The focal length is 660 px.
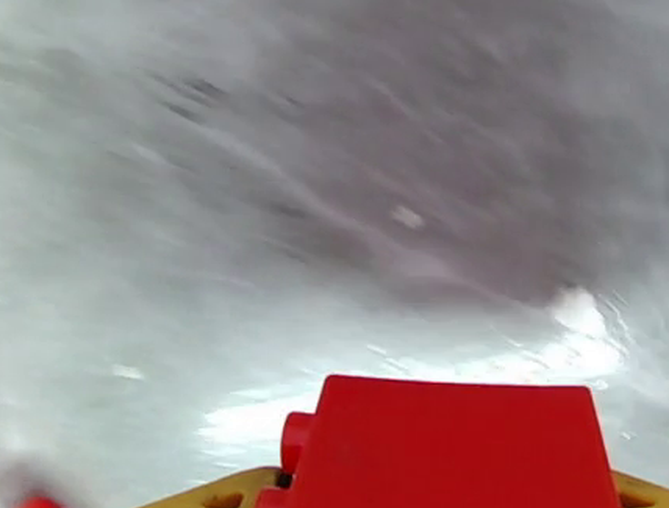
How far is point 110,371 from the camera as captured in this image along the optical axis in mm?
153

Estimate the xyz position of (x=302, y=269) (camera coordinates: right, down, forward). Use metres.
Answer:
(-0.007, 0.003, 0.136)

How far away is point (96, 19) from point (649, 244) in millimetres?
125

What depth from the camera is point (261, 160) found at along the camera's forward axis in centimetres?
13.1

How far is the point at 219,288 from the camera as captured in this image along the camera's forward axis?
141mm

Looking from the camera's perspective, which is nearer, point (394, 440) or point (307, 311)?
point (394, 440)

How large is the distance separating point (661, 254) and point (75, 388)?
142mm

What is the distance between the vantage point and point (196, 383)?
149mm

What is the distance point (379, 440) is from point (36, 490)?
14.3 centimetres

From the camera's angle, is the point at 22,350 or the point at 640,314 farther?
the point at 22,350

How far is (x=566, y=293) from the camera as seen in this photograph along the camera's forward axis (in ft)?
0.422

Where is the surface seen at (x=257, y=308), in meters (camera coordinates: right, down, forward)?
(-0.017, 0.012, 0.141)

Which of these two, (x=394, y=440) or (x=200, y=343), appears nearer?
(x=394, y=440)

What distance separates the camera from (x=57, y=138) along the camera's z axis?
13.7 centimetres

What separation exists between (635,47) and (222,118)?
83 millimetres

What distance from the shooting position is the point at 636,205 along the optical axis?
12.1cm

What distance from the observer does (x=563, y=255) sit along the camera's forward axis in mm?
126
